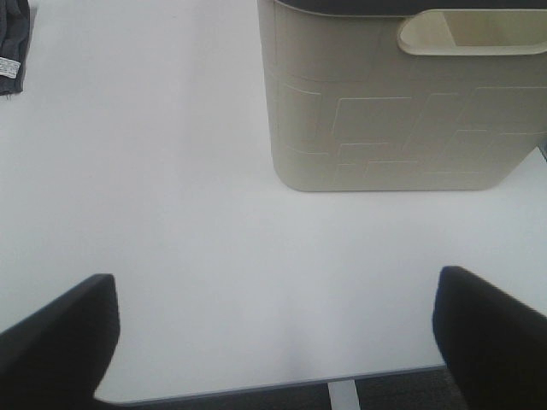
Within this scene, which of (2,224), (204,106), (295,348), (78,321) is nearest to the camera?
(78,321)

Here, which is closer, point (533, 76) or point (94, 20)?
point (533, 76)

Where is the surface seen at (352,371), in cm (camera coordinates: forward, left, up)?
(31.0, -5.7, -13.1)

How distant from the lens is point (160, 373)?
0.310m

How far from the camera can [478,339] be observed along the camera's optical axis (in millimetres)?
99

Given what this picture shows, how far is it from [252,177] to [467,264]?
0.199m

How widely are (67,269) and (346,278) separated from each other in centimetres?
22.7

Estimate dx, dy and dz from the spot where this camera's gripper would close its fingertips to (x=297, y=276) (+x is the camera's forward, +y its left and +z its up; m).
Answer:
(0.228, -0.019, -0.039)

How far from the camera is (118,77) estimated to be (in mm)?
473

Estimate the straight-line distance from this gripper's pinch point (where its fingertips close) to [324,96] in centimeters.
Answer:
17.5

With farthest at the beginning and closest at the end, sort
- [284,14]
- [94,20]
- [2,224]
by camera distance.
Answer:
[94,20]
[2,224]
[284,14]

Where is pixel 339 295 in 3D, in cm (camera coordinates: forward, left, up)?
(33.9, -5.2, -8.4)

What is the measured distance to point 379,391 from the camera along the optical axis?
30.5 cm

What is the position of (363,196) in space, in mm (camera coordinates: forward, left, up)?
(390, -82, -5)

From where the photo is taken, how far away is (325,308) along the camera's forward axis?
33.4cm

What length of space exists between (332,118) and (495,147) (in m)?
0.131

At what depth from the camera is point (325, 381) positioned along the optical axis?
30.7 cm

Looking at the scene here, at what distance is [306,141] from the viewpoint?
0.313 m

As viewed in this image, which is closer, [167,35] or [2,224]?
[2,224]

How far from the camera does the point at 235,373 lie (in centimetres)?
30.9

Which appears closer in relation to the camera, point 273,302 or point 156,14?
point 273,302

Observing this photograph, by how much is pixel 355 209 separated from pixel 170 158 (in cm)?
18.3

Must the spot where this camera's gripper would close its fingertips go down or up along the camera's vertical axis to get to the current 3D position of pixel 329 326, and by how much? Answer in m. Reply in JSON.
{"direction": "down", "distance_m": 0.073}

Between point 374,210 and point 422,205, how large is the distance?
0.143 feet

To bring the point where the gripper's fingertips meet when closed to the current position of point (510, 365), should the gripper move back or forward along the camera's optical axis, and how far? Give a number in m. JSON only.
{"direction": "back", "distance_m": 0.032}

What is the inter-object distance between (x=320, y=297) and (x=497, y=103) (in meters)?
0.187

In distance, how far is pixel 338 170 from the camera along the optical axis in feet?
1.146
